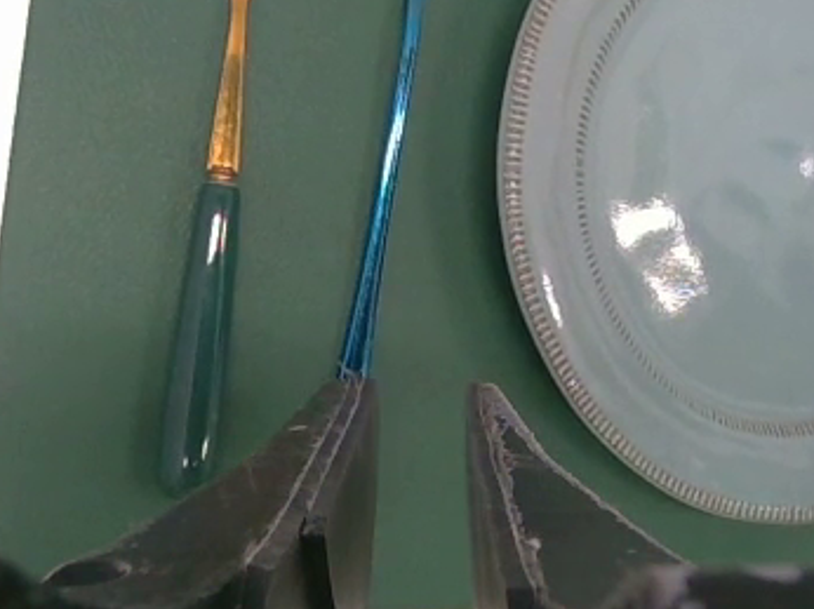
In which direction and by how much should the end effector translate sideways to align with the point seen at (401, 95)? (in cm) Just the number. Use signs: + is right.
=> -1.1
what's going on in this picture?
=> a gripper is held over a green surface with a shiny blue metal utensil, a gold utensil with a green handle, and a pale plate with a textured rim.
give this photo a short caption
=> gripper above a colorful table setting
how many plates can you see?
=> there's one plate.
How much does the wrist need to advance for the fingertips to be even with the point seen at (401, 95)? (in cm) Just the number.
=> 12.4
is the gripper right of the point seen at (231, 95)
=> Yes
